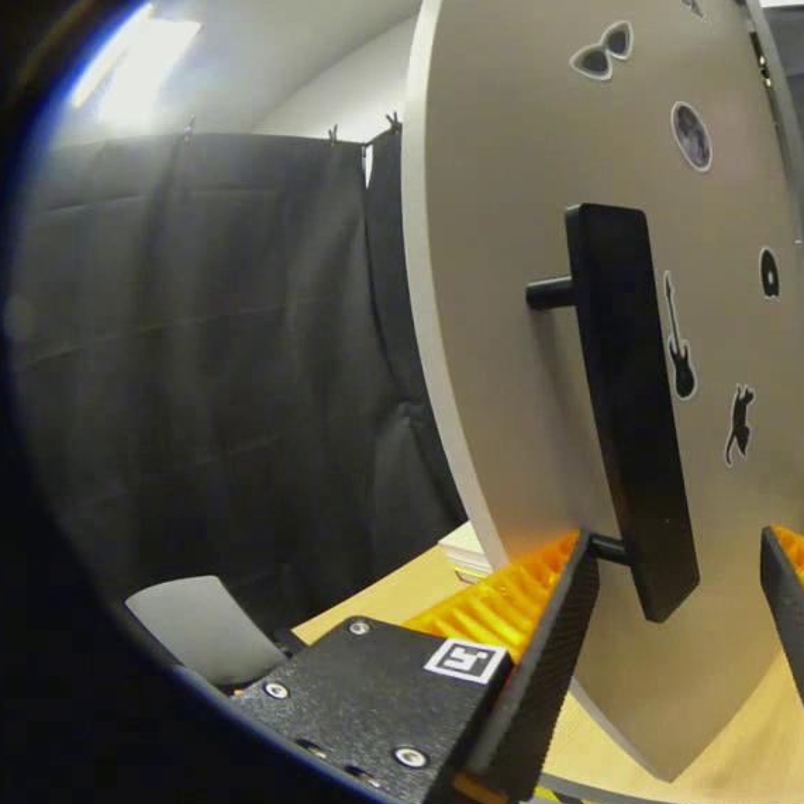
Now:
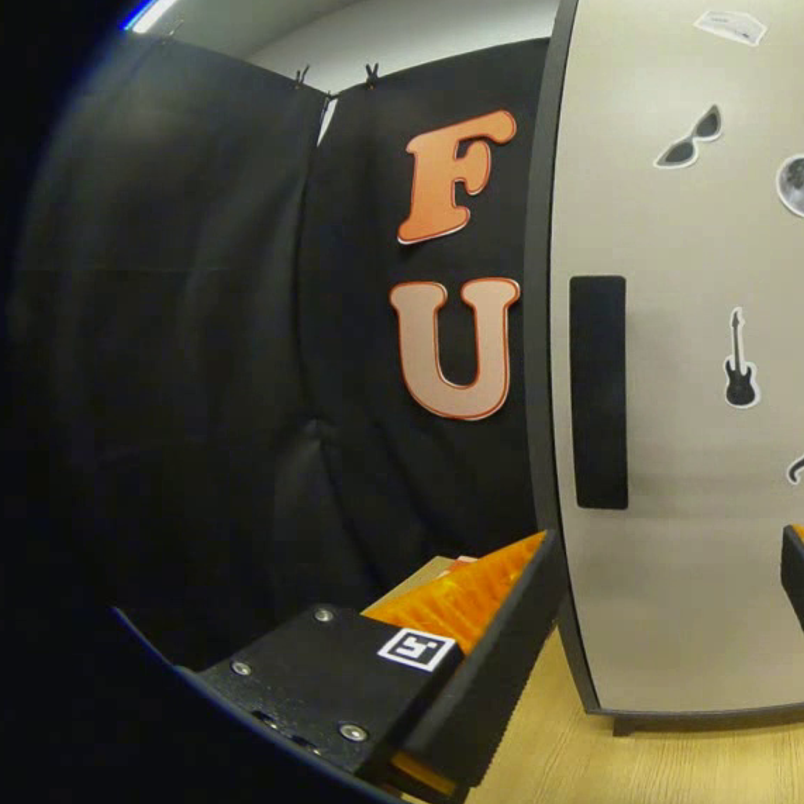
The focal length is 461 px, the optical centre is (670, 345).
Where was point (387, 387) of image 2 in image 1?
hidden
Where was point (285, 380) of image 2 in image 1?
[374, 377]
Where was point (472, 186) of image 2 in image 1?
hidden
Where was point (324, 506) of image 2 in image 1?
[417, 477]
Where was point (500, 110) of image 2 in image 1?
hidden
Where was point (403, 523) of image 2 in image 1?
hidden
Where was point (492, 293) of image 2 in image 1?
hidden
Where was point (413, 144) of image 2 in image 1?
hidden
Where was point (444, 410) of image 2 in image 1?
hidden
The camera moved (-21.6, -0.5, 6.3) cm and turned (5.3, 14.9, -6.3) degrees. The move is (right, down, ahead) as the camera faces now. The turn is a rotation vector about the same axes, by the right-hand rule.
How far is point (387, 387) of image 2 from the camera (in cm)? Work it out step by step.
In image 1: hidden, so can't triangulate
Depth: about 84.7 cm
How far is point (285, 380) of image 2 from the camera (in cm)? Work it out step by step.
In image 1: (374, 377)
Lens distortion: too large to triangulate
Depth: about 78.7 cm
